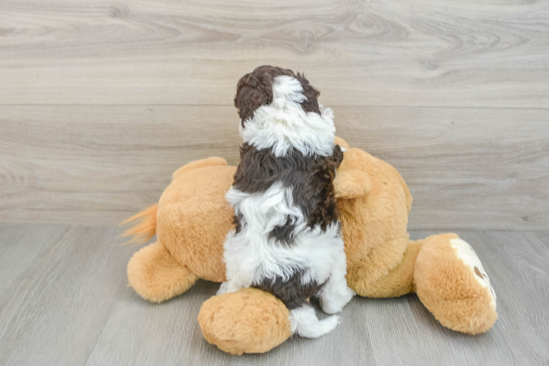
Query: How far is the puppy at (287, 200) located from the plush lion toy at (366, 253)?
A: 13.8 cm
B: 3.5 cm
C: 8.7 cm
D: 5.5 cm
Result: A
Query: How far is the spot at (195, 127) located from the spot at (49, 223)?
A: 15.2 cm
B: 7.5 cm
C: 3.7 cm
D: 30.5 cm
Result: D
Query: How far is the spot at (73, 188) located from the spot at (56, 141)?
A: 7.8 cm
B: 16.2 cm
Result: A
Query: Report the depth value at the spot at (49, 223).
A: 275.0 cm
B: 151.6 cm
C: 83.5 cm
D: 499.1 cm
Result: C
